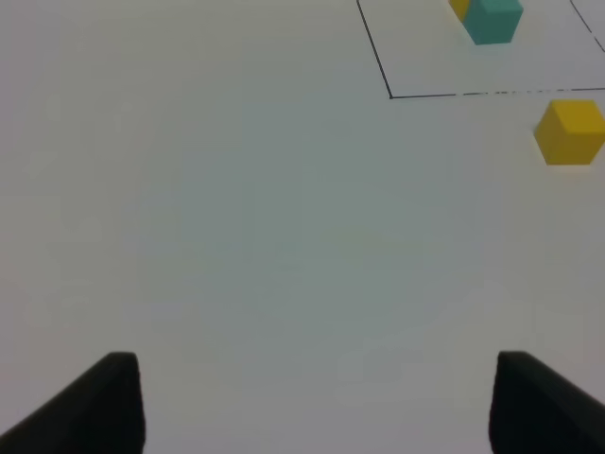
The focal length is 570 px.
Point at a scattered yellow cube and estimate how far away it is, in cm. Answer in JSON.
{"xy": [569, 132], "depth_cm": 47.2}
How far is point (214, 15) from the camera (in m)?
0.594
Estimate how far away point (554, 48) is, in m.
0.600
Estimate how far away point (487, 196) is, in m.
0.466
